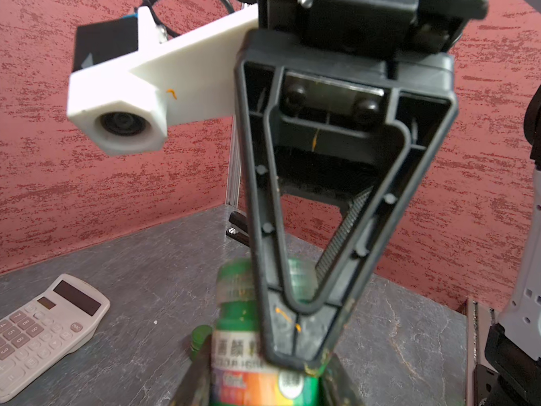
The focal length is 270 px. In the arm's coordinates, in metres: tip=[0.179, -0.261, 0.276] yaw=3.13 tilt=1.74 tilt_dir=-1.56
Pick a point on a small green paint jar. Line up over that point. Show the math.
Small green paint jar: pixel (249, 387)
Where the gripper would land: (264, 345)
Offset right in the picture ≈ -0.006 m
Offset up in the picture ≈ -0.026 m
Picture right, in the arm's axes = (cos(yaw), sin(yaw)) = (cos(3.13), sin(3.13)) = (-1.000, 0.012)
Picture up, in the arm's axes = (-sin(yaw), cos(yaw)) = (-0.012, -1.000)
Move = offset right × picture right + offset up × picture up = -0.006 × (-1.000, 0.012) + (-0.026) × (-0.012, -1.000) = (0.006, 0.026) m
Goal = tip + move = (0.179, -0.261) + (0.006, 0.026) = (0.185, -0.235) m
Distance to move = √(0.006² + 0.026²) = 0.027 m
Already lined up (within 0.02 m)? 0.027 ≥ 0.02, so no
